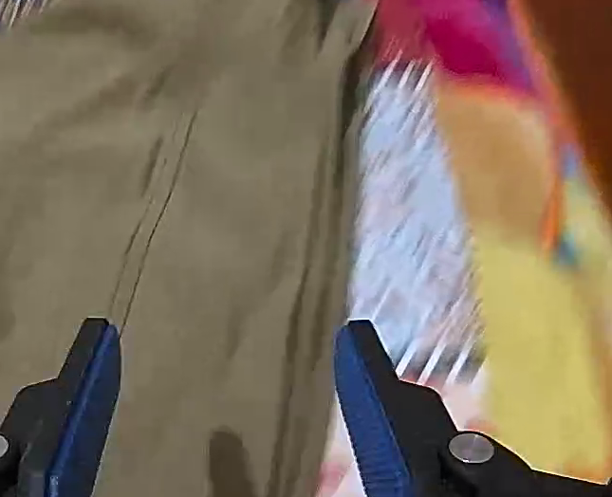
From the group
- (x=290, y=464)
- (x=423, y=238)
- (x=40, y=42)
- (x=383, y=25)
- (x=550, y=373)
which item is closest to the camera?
(x=290, y=464)

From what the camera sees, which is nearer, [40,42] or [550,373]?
[550,373]

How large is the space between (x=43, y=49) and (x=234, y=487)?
22.2cm

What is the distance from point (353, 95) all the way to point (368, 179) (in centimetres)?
4.7

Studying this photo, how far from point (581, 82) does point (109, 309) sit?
951 millimetres

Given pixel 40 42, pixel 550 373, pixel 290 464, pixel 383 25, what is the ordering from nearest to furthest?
pixel 290 464, pixel 550 373, pixel 40 42, pixel 383 25

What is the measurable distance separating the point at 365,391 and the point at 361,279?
11.9 centimetres

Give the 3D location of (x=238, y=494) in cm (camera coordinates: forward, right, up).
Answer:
(17.2, -1.9, -7.7)

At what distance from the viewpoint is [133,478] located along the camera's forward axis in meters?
0.172

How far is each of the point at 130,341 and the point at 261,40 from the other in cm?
14.4

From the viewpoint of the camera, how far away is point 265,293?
20.7 cm

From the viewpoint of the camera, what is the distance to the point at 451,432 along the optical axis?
8.8 cm

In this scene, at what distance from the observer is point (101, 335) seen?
0.106m

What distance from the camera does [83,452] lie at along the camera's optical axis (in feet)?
0.280

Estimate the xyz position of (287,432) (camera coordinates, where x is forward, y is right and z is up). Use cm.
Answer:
(18.3, -0.5, -6.0)

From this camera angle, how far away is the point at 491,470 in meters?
0.077

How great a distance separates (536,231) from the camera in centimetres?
27.8

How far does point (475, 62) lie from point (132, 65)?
203mm

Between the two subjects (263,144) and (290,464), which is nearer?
(290,464)

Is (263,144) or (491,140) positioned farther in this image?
(491,140)

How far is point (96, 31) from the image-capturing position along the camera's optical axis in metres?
0.259

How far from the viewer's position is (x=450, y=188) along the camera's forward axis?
242 millimetres

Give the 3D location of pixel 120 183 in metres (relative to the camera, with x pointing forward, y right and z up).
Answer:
(0.230, -0.075, 0.026)
